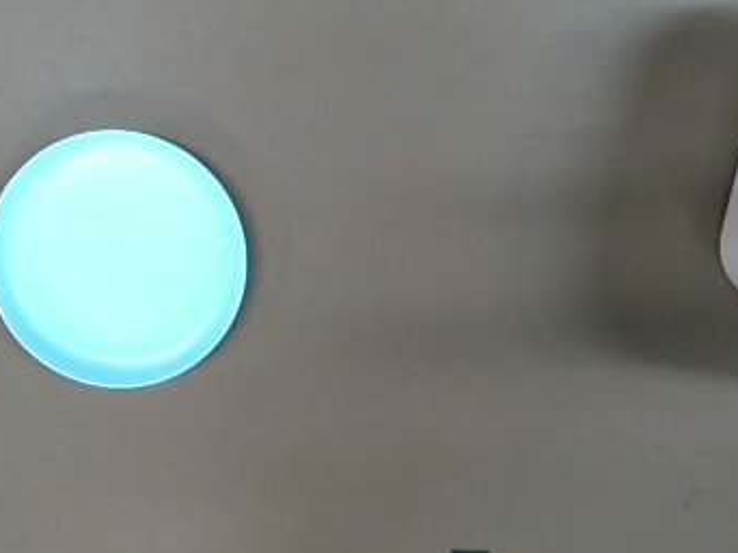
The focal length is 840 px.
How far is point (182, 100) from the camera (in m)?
0.589
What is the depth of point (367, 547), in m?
0.653
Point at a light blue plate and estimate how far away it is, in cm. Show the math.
Location: (113, 234)
Endpoints: (23, 166), (208, 351)
Apparent span = √((208 - 23)² + (351 - 166)²) = 262 px
Physical span ≈ 18.4 cm
Distance from the camera = focal length × physical span / apparent span = 840 × 18.4 / 262 = 59.0 cm
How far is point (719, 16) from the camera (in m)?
0.569
